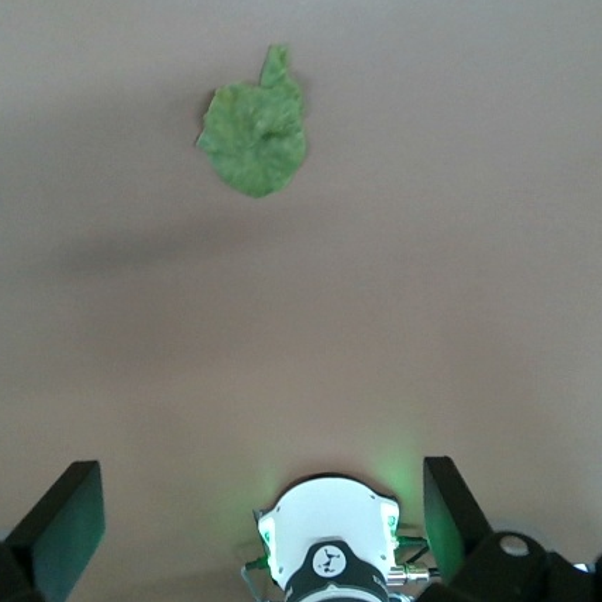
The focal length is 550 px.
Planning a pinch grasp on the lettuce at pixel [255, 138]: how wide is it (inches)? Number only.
4.3
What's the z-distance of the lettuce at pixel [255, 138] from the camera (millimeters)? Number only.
500
